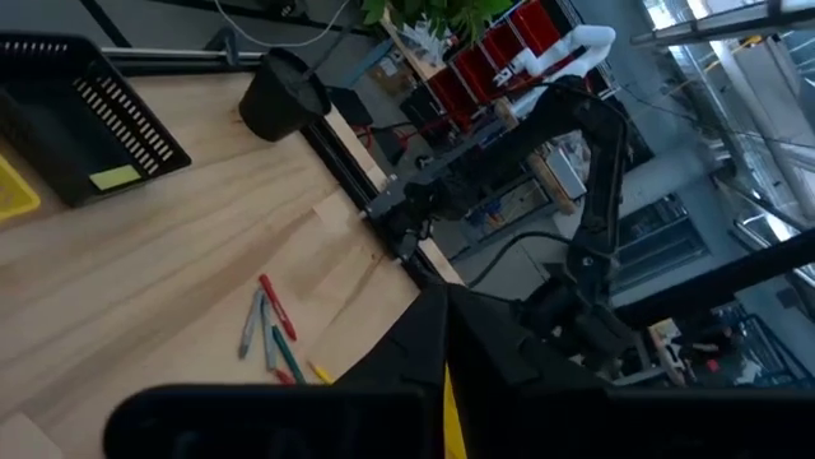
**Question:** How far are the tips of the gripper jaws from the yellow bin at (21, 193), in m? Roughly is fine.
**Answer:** 0.33

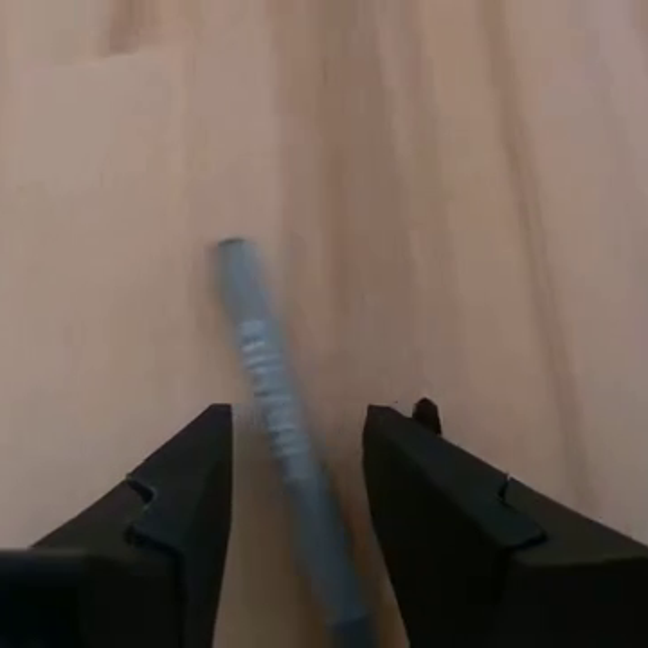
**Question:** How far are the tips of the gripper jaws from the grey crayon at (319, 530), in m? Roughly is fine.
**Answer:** 0.02

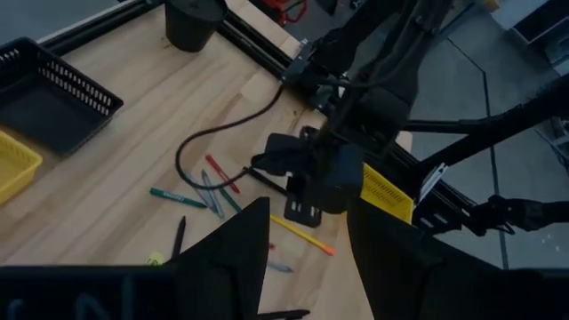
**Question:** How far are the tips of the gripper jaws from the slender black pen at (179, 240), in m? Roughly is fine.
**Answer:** 0.36

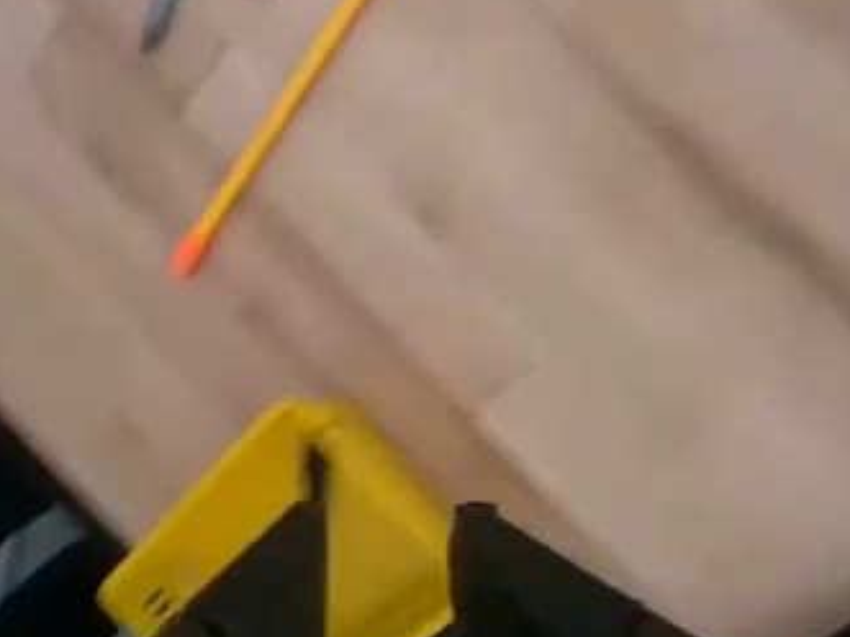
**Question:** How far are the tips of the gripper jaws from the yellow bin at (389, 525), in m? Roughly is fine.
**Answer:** 0.29

